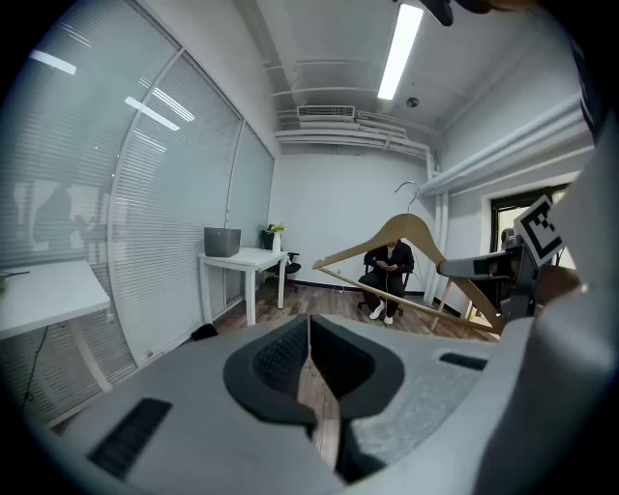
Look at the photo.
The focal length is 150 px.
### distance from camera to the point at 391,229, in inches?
10.0in.

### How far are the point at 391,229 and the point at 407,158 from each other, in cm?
345.4cm.

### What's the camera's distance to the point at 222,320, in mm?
1364mm.

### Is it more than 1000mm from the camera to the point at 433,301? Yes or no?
Yes.

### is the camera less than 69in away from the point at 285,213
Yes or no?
No.

